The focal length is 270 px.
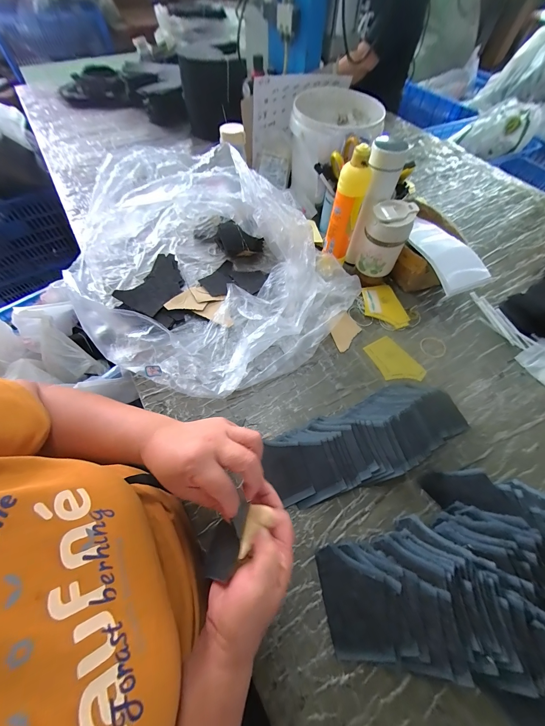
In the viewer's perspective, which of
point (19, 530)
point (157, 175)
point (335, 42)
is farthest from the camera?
point (335, 42)

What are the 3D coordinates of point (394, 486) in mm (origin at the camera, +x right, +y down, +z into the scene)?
(181, 182, 391)

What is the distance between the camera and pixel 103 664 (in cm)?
17.2

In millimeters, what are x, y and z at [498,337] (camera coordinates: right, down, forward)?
(449, -50, 526)

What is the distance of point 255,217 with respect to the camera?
51.5 cm

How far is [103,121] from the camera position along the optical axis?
2.990 feet

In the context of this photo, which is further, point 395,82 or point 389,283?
point 395,82

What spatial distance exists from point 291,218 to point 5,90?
215.7cm

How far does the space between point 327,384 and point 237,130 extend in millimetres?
650

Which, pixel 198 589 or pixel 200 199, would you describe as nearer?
pixel 198 589

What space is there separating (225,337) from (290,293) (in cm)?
14.5

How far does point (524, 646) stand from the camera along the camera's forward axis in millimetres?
268

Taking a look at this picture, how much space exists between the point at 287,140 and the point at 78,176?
60.7cm

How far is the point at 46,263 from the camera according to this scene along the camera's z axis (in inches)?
45.60

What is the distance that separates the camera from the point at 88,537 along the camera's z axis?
208 millimetres

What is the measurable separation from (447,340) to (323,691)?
55.0cm

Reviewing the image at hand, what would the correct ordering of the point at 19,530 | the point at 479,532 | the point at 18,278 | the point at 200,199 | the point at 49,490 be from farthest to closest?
the point at 18,278
the point at 200,199
the point at 479,532
the point at 49,490
the point at 19,530

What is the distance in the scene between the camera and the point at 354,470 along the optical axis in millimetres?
381

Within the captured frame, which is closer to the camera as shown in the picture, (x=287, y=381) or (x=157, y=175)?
(x=287, y=381)

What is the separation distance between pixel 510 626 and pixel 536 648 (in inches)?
0.90

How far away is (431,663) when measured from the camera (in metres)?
0.28

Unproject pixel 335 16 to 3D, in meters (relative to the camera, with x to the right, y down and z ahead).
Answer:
(0.146, -0.802, 0.613)

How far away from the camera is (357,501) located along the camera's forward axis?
1.246 feet
